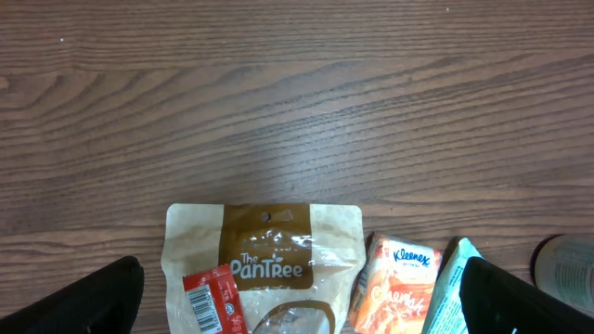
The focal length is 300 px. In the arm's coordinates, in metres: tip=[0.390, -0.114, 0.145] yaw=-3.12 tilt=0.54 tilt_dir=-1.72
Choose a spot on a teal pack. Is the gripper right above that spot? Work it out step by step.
Teal pack: at (453, 292)
Going straight down, the gripper lands at: (278, 225)
Gap right in the image ≈ 0.048 m
Gap up in the image ≈ -0.005 m
Image right, in the arm's axes = (cos(yaw), sin(yaw)) = (cos(-3.12), sin(-3.12)) = (-1.000, -0.022)
Image up, in the arm's axes = (-sin(yaw), cos(yaw)) = (0.022, -1.000)
Move = gap right · image right + gap up · image up = 0.048 · (-1.000, -0.022) + (-0.005) · (0.022, -1.000) = (-0.048, 0.004) m
New position = tip + move = (0.390, -0.114) + (-0.048, 0.004) = (0.342, -0.110) m
Distance to move = √((-0.048)² + 0.004²) = 0.048 m
Lined up (within 0.02 m)? 0.048 ≥ 0.02, so no
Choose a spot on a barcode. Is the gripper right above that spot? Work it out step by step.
Barcode: at (205, 311)
Going straight down, the gripper lands at: (278, 225)
Gap right in the image ≈ -0.049 m
Gap up in the image ≈ -0.057 m
Image right, in the arm's axes = (cos(yaw), sin(yaw)) = (cos(-3.12), sin(-3.12)) = (-1.000, -0.022)
Image up, in the arm's axes = (-sin(yaw), cos(yaw)) = (0.022, -1.000)
Move = gap right · image right + gap up · image up = -0.049 · (-1.000, -0.022) + (-0.057) · (0.022, -1.000) = (0.048, 0.058) m
New position = tip + move = (0.390, -0.114) + (0.048, 0.058) = (0.438, -0.056) m
Distance to move = √(0.048² + 0.058²) = 0.075 m
Lined up (within 0.02 m)? 0.075 ≥ 0.02, so no
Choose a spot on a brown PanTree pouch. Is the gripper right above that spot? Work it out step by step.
Brown PanTree pouch: at (264, 250)
Going straight down, the gripper lands at: (278, 225)
Gap right in the image ≈ -0.009 m
Gap up in the image ≈ -0.019 m
Image right, in the arm's axes = (cos(yaw), sin(yaw)) = (cos(-3.12), sin(-3.12)) = (-1.000, -0.022)
Image up, in the arm's axes = (-sin(yaw), cos(yaw)) = (0.022, -1.000)
Move = gap right · image right + gap up · image up = -0.009 · (-1.000, -0.022) + (-0.019) · (0.022, -1.000) = (0.009, 0.019) m
New position = tip + move = (0.390, -0.114) + (0.009, 0.019) = (0.399, -0.095) m
Distance to move = √(0.009² + 0.019²) = 0.021 m
Lined up (within 0.02 m)? 0.021 ≥ 0.02, so no
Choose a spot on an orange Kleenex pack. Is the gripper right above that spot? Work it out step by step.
Orange Kleenex pack: at (394, 288)
Going straight down, the gripper lands at: (278, 225)
Gap right in the image ≈ 0.087 m
Gap up in the image ≈ -0.045 m
Image right, in the arm's axes = (cos(yaw), sin(yaw)) = (cos(-3.12), sin(-3.12)) = (-1.000, -0.022)
Image up, in the arm's axes = (-sin(yaw), cos(yaw)) = (0.022, -1.000)
Move = gap right · image right + gap up · image up = 0.087 · (-1.000, -0.022) + (-0.045) · (0.022, -1.000) = (-0.088, 0.043) m
New position = tip + move = (0.390, -0.114) + (-0.088, 0.043) = (0.302, -0.071) m
Distance to move = √((-0.088)² + 0.043²) = 0.098 m
Lined up (within 0.02 m)? 0.098 ≥ 0.02, so no
